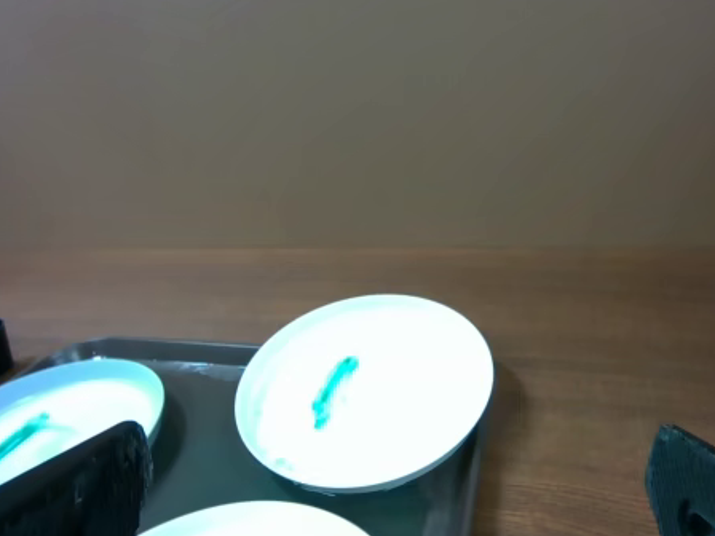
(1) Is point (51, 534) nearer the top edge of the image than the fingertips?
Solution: No.
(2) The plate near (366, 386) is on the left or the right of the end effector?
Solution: Left.
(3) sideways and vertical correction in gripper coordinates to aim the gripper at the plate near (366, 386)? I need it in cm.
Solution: 2.6 cm to the left / 17.5 cm down.
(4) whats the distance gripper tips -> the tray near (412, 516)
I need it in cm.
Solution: 23.0 cm.
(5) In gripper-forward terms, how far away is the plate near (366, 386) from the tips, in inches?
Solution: 9.4 in.
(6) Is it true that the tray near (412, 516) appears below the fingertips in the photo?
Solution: Yes.
